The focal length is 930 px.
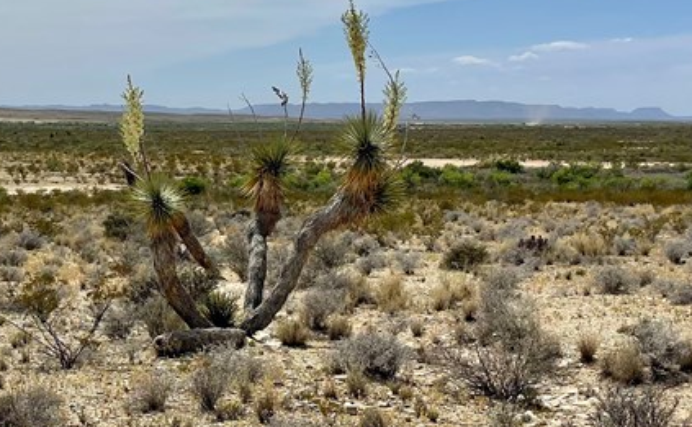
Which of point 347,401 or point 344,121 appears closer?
point 347,401

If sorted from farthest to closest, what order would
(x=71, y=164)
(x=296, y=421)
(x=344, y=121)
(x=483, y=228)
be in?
(x=71, y=164), (x=483, y=228), (x=344, y=121), (x=296, y=421)

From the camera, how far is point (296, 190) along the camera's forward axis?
122 ft

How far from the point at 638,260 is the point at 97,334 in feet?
40.9

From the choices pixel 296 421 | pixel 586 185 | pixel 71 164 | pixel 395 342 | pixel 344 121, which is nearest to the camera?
pixel 296 421

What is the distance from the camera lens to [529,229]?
25618mm

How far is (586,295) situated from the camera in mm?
17554

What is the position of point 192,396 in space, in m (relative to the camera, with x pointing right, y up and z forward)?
(-1.80, -2.10, 10.92)

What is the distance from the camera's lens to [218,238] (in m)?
24.6

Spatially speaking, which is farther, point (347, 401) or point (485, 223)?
point (485, 223)

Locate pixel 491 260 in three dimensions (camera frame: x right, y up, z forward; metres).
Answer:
(3.12, -1.00, 20.92)

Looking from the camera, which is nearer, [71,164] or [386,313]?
[386,313]

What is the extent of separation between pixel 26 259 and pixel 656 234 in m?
15.6

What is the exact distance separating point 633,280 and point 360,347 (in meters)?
7.91

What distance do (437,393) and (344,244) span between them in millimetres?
11084

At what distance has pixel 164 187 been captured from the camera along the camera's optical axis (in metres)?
13.1

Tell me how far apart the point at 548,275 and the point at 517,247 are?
2682 millimetres

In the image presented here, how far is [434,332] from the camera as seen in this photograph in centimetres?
1439

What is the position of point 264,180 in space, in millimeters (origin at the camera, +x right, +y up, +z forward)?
(-1267, 507, 14263)

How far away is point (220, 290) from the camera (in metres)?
16.2

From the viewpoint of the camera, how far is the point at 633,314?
15.8 m

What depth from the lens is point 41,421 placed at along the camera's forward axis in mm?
9553

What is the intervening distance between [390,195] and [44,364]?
5532 millimetres
